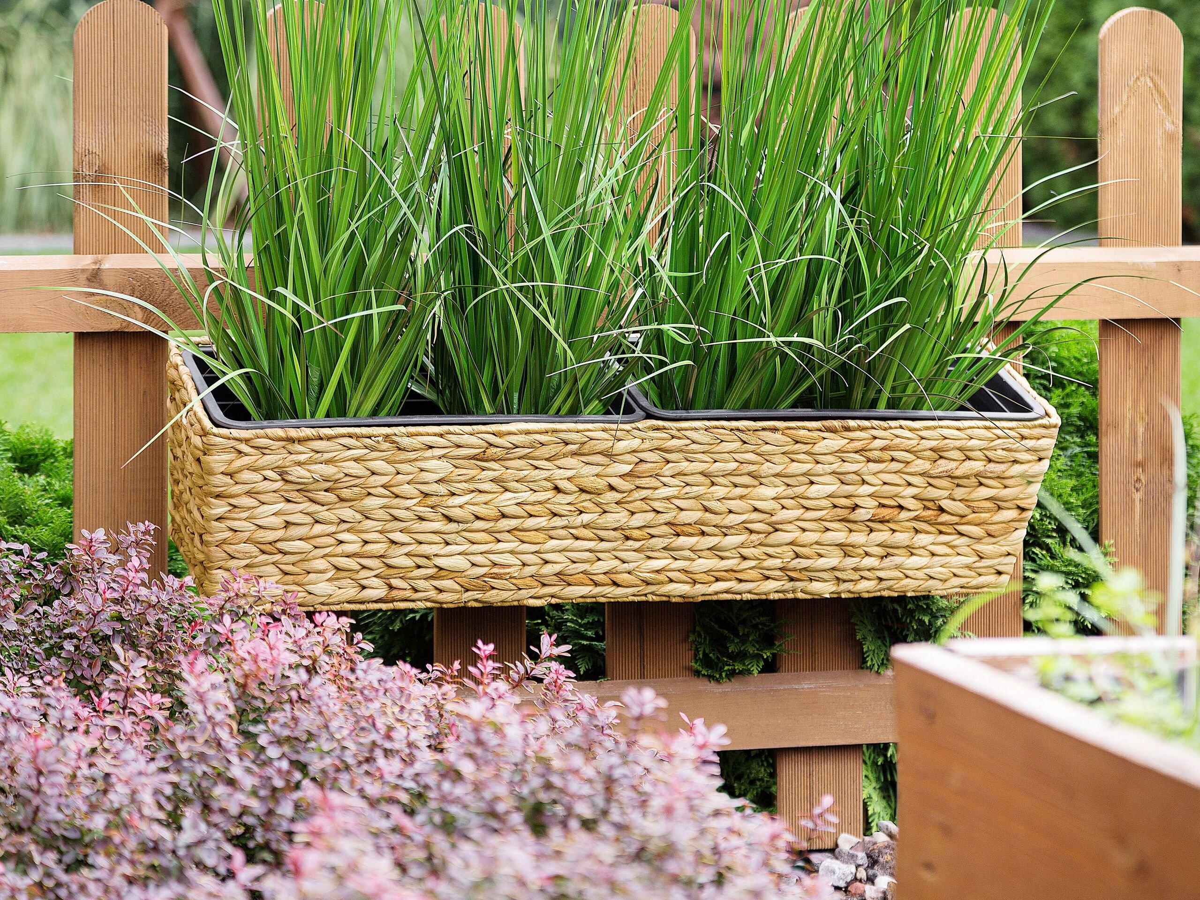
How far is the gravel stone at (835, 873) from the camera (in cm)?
345.6
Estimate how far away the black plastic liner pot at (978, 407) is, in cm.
328.5
